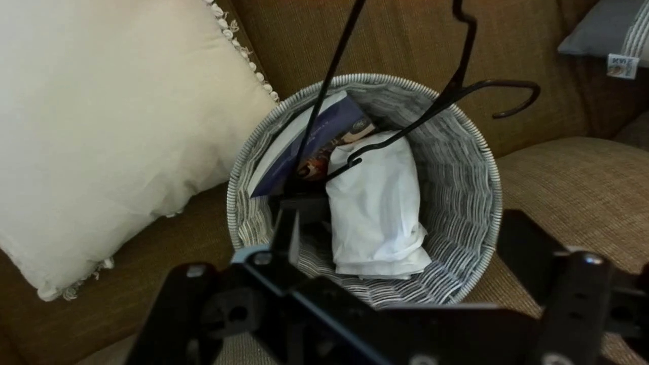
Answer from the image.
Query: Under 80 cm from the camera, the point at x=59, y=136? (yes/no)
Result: Yes
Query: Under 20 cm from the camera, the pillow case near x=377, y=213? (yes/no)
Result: No
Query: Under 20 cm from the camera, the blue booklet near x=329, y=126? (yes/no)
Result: No
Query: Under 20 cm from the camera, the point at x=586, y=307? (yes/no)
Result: Yes
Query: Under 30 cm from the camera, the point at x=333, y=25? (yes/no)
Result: No
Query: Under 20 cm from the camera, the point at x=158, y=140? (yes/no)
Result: No
